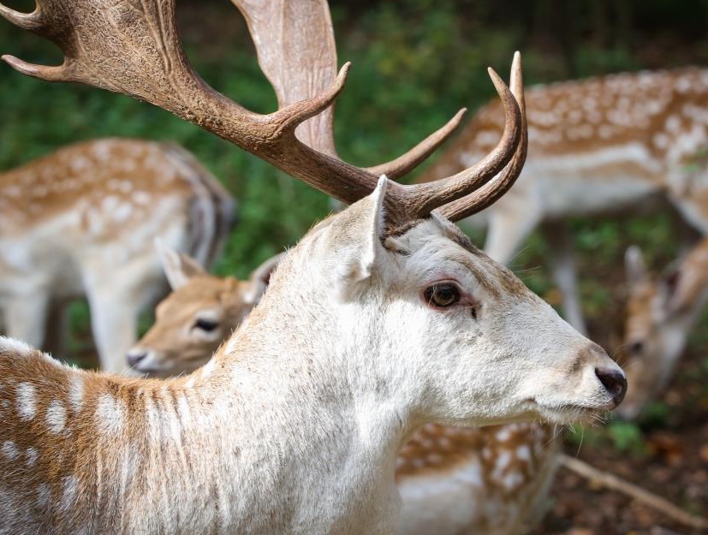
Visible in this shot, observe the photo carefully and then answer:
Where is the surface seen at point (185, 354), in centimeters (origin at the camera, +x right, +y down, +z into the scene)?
(-61, 32, 382)

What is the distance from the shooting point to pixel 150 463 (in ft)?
7.57

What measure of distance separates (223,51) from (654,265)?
5661mm

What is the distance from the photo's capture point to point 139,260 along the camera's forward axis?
555cm

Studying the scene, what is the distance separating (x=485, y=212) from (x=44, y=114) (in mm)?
4239

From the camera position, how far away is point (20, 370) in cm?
234

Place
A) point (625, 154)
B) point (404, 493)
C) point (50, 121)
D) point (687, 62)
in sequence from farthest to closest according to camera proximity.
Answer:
point (687, 62)
point (50, 121)
point (625, 154)
point (404, 493)

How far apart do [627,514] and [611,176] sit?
2.67 meters

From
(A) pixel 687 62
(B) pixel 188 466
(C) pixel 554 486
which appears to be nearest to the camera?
(B) pixel 188 466

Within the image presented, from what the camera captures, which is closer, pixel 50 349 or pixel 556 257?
pixel 50 349

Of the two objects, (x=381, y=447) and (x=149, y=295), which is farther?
(x=149, y=295)

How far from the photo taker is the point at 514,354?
234 cm

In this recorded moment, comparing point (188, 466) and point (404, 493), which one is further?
point (404, 493)

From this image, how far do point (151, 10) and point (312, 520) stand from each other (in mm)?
1308

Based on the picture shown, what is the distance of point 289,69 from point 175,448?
3.89 ft

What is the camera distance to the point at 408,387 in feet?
7.66

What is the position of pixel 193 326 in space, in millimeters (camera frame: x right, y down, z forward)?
(-580, 214, 3839)

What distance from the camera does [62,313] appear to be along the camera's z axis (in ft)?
20.1

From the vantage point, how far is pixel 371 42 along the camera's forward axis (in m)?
11.9

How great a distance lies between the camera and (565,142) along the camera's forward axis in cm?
708

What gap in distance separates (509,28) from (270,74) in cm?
1023

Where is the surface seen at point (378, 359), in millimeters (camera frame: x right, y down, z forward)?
(55, 205, 2338)

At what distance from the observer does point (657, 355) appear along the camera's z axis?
6177 millimetres
